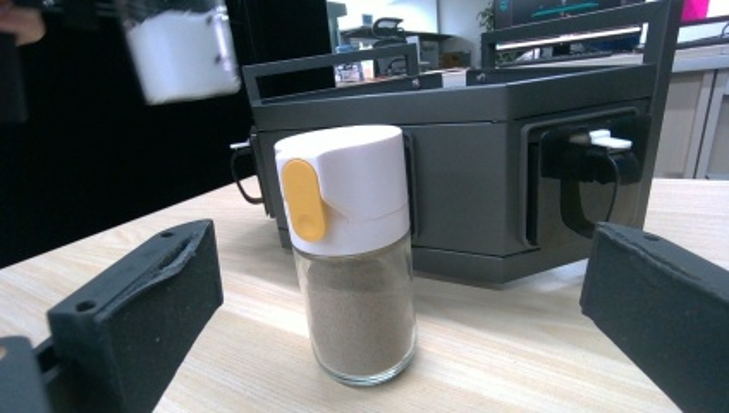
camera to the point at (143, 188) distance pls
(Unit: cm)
140.1 cm

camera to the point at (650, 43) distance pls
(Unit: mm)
245 mm

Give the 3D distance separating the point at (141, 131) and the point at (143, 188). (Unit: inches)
8.3 in

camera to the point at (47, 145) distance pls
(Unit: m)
1.146 m

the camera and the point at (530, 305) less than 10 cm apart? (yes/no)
no

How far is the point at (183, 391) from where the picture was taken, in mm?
213 mm

